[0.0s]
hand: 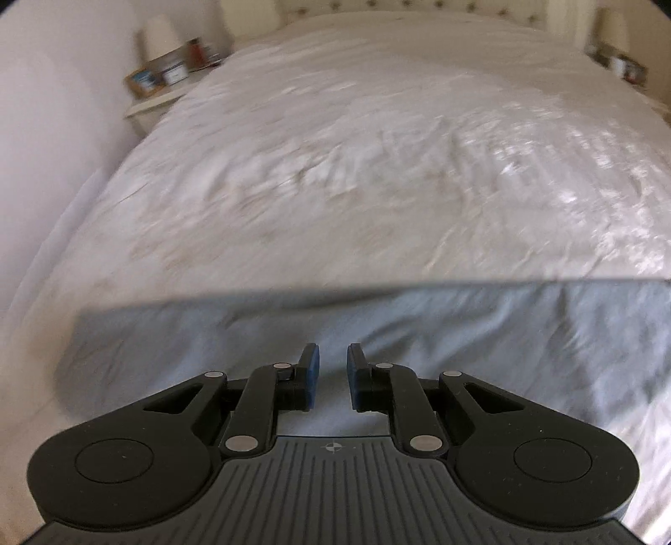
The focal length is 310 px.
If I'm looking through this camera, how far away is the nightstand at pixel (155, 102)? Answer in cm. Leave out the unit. 106.8
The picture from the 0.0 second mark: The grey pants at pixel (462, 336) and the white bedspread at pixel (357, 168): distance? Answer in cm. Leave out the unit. 28.0
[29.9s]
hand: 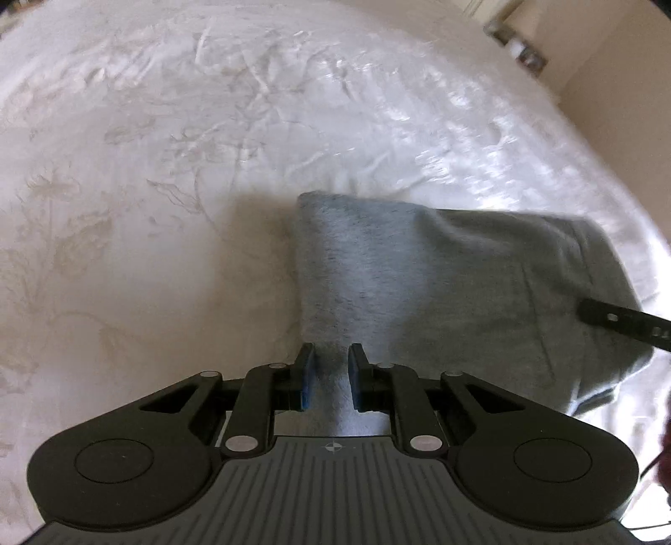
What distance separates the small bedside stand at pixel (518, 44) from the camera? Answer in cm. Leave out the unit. 93.3
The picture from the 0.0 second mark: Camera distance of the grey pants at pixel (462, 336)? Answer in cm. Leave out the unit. 26.5
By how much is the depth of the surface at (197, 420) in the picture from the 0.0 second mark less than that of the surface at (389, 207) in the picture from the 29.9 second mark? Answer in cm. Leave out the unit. 15.5
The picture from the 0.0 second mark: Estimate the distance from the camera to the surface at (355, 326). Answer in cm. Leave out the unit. 28.7
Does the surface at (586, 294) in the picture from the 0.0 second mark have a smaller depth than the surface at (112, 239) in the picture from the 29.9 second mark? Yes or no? no
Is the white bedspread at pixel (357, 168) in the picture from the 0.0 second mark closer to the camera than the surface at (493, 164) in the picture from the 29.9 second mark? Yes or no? no
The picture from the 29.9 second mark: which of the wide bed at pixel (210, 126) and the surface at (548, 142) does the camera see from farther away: surface at (548, 142)
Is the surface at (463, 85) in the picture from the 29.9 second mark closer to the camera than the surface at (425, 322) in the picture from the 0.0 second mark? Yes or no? no
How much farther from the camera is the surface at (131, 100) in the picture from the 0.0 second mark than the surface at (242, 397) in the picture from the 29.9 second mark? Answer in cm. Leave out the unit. 108.3
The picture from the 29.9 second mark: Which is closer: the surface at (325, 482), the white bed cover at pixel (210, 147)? surface at (325, 482)
